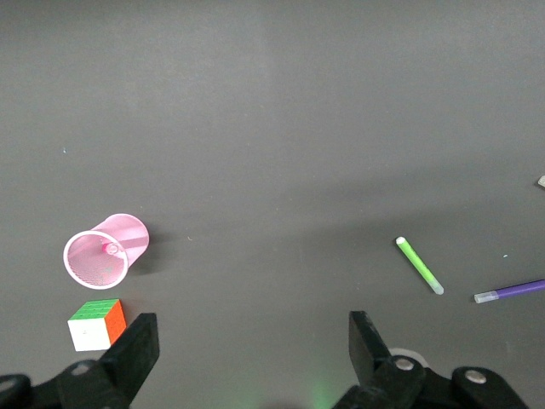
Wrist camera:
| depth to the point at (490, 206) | 544 mm |
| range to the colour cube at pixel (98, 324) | 541 mm |
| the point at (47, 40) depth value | 476 mm |
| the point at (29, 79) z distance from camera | 490 mm |
